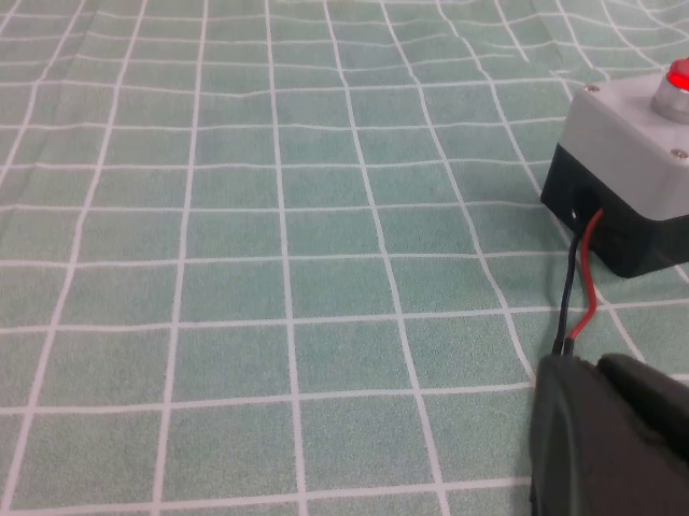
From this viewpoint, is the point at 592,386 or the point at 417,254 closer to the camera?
the point at 592,386

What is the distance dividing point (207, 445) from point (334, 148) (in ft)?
0.679

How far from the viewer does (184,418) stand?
249 mm

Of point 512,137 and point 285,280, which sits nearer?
point 285,280

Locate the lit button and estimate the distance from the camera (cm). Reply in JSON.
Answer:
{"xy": [678, 79], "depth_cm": 29.0}

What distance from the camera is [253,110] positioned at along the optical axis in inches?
16.48

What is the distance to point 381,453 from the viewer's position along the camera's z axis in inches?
9.48

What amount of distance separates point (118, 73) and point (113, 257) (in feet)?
0.611

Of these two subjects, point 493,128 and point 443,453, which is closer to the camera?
point 443,453

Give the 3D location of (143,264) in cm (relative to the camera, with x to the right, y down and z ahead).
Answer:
(-9.2, -0.1, 31.0)

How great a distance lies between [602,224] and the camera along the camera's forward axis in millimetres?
318

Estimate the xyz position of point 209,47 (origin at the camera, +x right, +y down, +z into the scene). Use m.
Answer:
(-0.093, -0.160, 0.479)

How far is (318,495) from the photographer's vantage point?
22.8cm

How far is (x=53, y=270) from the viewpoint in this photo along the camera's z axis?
0.305 m

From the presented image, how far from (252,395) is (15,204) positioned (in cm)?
17.5

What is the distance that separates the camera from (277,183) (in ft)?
1.188

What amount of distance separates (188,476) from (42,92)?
0.980ft

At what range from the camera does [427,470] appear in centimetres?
23.7
